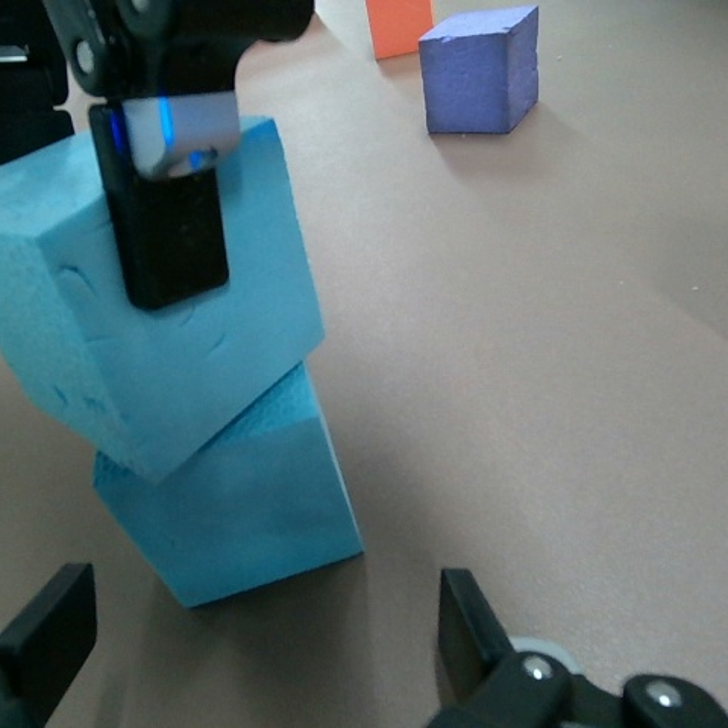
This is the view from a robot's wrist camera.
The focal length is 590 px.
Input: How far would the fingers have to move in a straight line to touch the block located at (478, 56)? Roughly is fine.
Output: approximately 13 inches
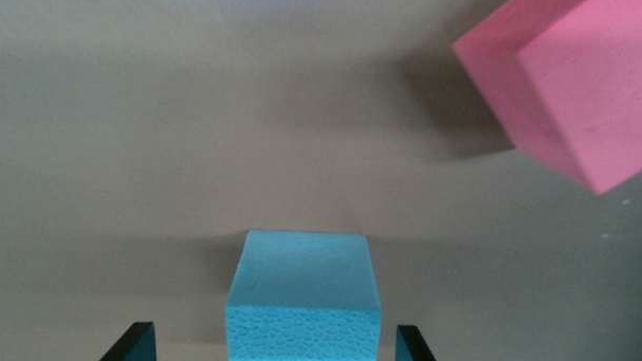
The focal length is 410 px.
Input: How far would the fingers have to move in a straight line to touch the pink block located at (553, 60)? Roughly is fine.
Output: approximately 5 inches
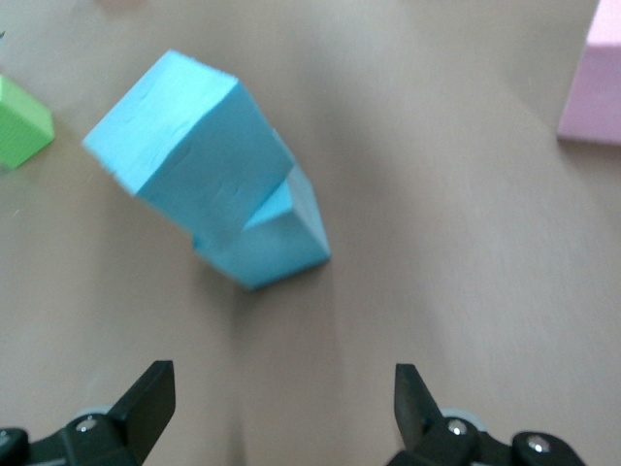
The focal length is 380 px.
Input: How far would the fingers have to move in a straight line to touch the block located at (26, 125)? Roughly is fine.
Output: approximately 17 inches
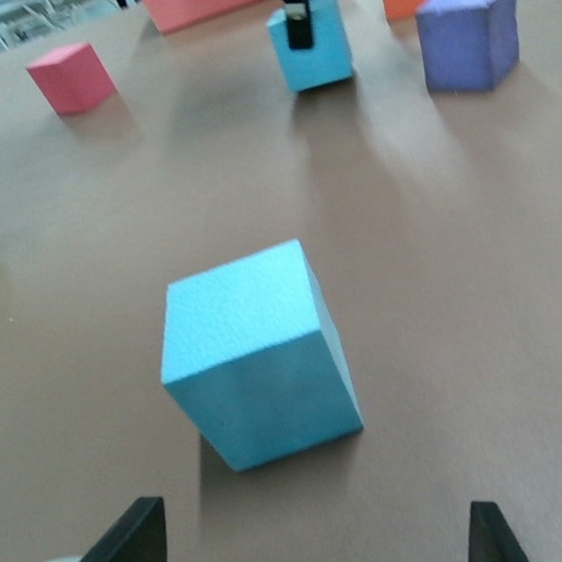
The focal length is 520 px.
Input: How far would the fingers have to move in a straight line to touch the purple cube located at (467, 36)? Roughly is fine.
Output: approximately 15 inches
